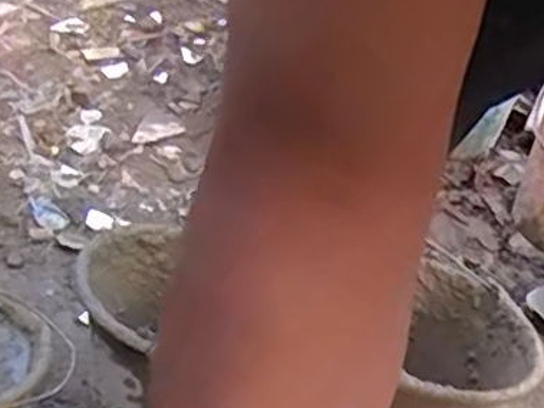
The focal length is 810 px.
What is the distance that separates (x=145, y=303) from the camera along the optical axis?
109.8 centimetres

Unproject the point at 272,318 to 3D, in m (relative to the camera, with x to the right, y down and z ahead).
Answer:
(-0.001, 0.043, 0.296)

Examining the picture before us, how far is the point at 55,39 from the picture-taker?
2023 millimetres

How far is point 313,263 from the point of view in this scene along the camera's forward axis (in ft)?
0.992

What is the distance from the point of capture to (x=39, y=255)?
132.4 centimetres

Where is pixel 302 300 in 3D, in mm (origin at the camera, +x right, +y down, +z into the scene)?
(10, 37, 300)

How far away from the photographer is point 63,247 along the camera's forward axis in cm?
134.8

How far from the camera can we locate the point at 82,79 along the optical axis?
73.36 inches

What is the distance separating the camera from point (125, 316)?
1.091 meters

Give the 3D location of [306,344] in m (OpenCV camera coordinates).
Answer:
(0.012, 0.052, 0.298)

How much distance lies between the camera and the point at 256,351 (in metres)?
0.294

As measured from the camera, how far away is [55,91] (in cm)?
180.2
